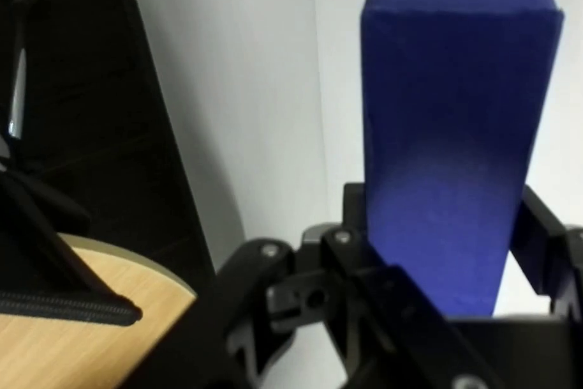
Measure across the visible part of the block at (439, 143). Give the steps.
Physical size ≈ 4.9 cm
Endpoints: (364, 141), (532, 147)
Size in pixels = sqrt((532 - 364)^2 + (147 - 141)^2) = 168 px
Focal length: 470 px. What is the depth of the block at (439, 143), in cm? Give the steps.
Distance = focal length * physical size / size in pixels = 470 * 4.9 / 168 = 13.7 cm
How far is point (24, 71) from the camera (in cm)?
110.1
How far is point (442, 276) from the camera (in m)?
0.17
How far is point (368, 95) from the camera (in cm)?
13.3
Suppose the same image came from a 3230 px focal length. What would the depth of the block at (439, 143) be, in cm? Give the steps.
Distance = focal length * physical size / size in pixels = 3230 * 4.9 / 168 = 94.2 cm
